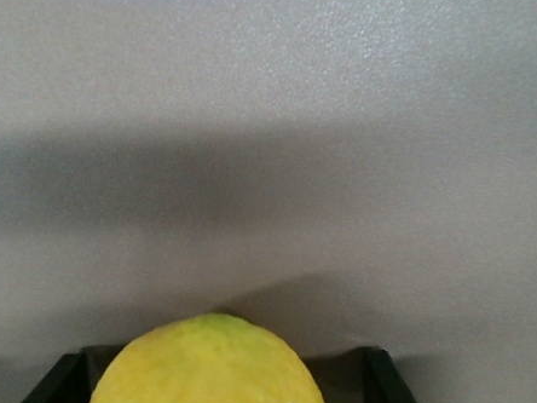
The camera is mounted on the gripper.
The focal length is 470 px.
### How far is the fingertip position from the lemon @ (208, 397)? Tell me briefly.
The gap from the gripper tips to the lemon @ (208, 397) is around 58 mm.

